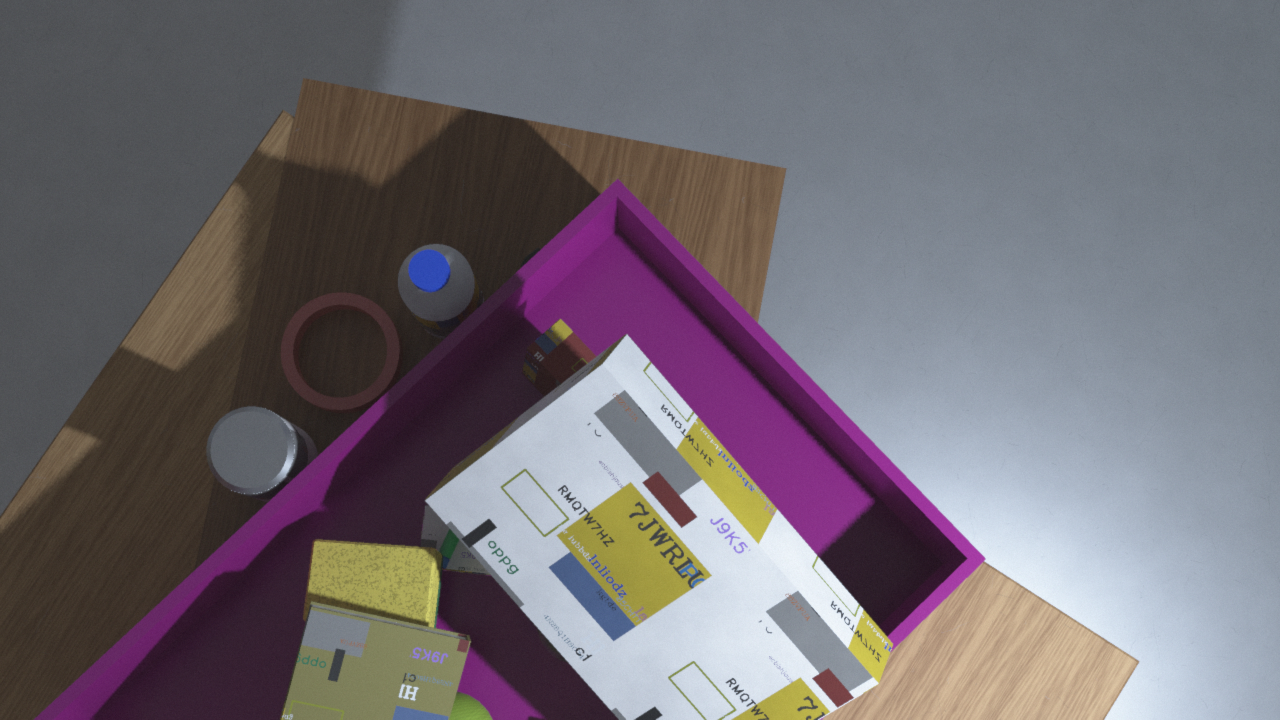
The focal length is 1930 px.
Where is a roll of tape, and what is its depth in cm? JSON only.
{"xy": [301, 327], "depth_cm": 156.6}
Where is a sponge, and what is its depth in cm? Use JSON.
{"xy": [376, 579], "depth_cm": 147.6}
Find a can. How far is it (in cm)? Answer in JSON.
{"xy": [258, 452], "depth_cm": 145.0}
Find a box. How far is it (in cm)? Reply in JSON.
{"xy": [657, 557], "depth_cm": 137.3}
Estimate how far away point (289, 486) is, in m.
1.448
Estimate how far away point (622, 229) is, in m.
1.585
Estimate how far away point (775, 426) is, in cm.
157.3
